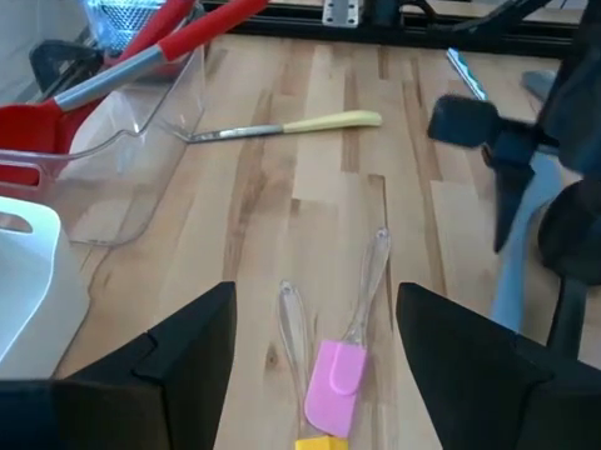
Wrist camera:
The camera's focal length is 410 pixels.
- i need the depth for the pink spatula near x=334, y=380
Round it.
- 26 cm.
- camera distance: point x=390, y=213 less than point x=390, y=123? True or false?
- True.
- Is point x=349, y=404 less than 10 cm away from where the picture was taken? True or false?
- False.
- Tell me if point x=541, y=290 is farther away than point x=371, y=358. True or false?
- True.
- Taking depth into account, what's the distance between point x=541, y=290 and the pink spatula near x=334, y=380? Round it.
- 18 cm.
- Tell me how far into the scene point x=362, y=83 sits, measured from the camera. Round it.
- 51 cm.
